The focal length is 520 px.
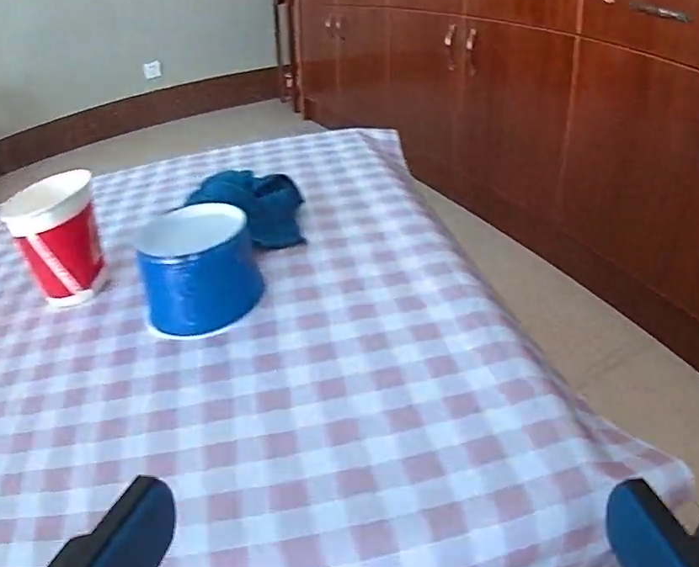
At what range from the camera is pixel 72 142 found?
2.35 meters

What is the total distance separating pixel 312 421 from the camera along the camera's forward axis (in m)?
0.24

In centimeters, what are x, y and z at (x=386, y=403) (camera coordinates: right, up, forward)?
(1.8, -5.8, 24.4)

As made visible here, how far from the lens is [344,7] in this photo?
1707 mm

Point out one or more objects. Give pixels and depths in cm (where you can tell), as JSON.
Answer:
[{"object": "pink-checked table", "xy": [317, 435], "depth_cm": 23.0}, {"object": "blue cup", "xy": [203, 283], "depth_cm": 28.6}, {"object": "long wooden sideboard", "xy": [653, 140], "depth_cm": 81.9}, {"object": "dark blue cloth", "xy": [258, 204]}, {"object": "red cup", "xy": [57, 247], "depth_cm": 31.0}]

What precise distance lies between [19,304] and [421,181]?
1402 mm

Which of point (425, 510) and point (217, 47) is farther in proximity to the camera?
point (217, 47)

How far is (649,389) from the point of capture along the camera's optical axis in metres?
0.83

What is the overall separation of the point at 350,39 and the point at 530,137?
3.028 ft

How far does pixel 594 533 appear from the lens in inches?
7.51

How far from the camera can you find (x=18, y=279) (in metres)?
0.39

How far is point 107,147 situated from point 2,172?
2.075ft

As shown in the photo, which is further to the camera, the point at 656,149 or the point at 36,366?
the point at 656,149

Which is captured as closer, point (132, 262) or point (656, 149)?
point (132, 262)

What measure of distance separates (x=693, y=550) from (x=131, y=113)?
282.1 cm

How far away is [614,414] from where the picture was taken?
79.1cm

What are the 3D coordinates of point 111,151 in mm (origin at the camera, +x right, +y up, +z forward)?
(-1138, 647, 2230)

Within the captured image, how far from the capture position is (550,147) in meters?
1.07
